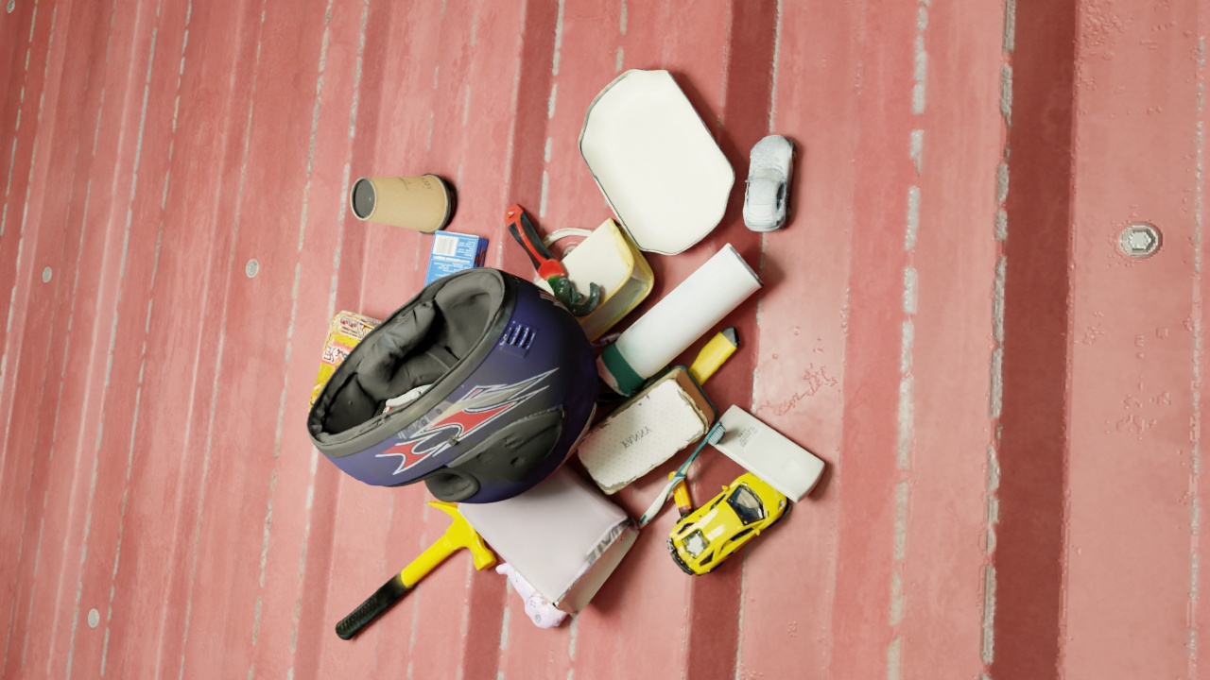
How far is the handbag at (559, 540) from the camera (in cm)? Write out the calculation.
Edge pixels: (458, 505), (575, 615)
Physical size across the view ≈ 20.5 cm
Size in pixels = sqrt((575 - 458)^2 + (615 - 505)^2) = 161 px
Focal length ≈ 870 px
Depth = focal length * physical size / size in pixels = 870 * 20.5 / 161 = 110.8 cm
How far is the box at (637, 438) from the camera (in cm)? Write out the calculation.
Edge pixels: (588, 473), (702, 390)
Physical size across the view ≈ 17.3 cm
Size in pixels = sqrt((702 - 588)^2 + (473 - 390)^2) = 141 px
Depth = focal length * physical size / size in pixels = 870 * 17.3 / 141 = 106.7 cm
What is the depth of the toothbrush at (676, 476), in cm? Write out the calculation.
Edge pixels: (723, 425), (638, 526)
Physical size across the view ≈ 15.9 cm
Size in pixels = sqrt((723 - 638)^2 + (526 - 425)^2) = 132 px
Depth = focal length * physical size / size in pixels = 870 * 15.9 / 132 = 104.8 cm
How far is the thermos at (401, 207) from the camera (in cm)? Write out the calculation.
Edge pixels: (350, 203), (452, 203)
Physical size across the view ≈ 15.2 cm
Size in pixels = 452 - 350 = 102 px
Depth = focal length * physical size / size in pixels = 870 * 15.2 / 102 = 129.6 cm
